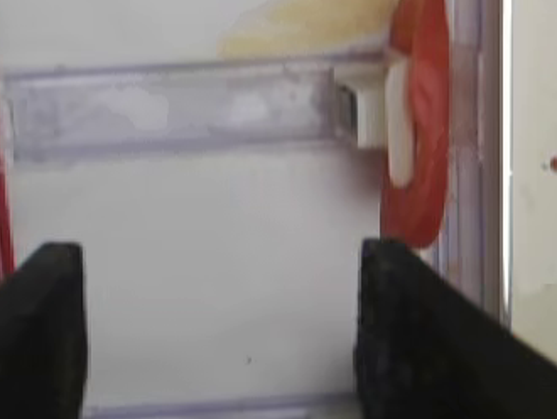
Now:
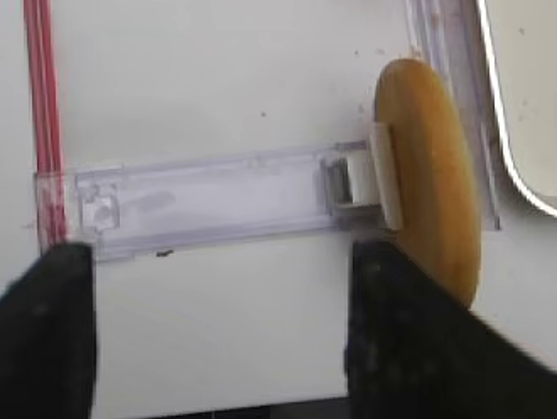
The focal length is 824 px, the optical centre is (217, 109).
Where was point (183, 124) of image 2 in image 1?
[162, 370]
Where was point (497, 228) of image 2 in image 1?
out of view
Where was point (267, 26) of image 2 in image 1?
[260, 269]
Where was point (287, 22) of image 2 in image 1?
[283, 266]
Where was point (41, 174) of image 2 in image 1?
hidden
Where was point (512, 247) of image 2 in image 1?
out of view
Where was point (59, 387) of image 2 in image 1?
on the gripper
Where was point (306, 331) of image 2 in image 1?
out of view
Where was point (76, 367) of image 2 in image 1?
on the gripper
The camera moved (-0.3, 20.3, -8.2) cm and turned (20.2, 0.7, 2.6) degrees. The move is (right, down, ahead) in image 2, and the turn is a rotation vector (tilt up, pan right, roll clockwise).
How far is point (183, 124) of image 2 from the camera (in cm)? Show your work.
Match in image 1: (162, 370)
Lens distortion: small
With the camera's turn undone = (162, 370) rotated by (-20.2, -0.7, -2.6) degrees = (161, 751)
Shift in y = 751 - 124 = 627 px
Pixels from centre = 751 - 109 = 642 px
Depth = (focal length * move down - pixels from centre * move ahead) / shift = (824 * 20.3 - 642 * (-8.2)) / 627 = (16727.2 - (-5264.4)) / 627 = 21991.6 / 627 = 35.1 cm
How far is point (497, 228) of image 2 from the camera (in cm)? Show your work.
Match in image 1: out of view, so can't triangulate
Depth by eye ≈ 34.6 cm
